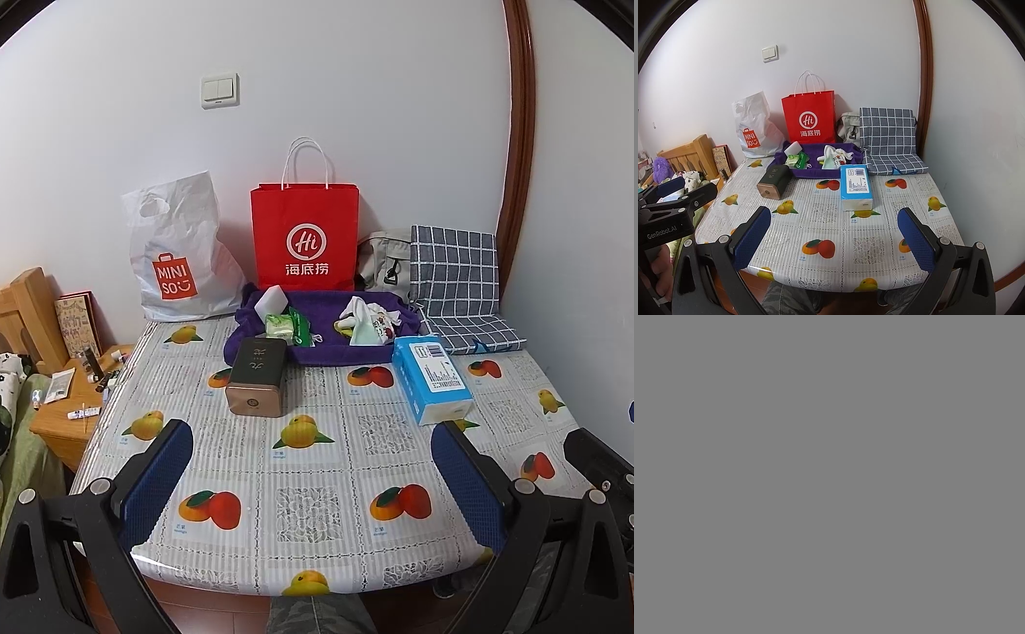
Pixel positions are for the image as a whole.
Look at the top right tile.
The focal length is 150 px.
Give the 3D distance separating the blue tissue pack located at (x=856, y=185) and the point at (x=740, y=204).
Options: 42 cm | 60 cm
42 cm
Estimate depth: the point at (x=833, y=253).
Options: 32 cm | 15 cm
32 cm
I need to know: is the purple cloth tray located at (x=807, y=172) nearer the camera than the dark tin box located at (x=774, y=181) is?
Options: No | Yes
No
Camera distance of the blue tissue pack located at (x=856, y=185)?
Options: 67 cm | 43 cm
43 cm
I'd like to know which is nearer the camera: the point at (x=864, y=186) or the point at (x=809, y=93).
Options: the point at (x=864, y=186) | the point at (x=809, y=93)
the point at (x=864, y=186)
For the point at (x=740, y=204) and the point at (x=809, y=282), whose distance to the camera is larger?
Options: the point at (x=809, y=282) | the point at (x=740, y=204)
the point at (x=740, y=204)
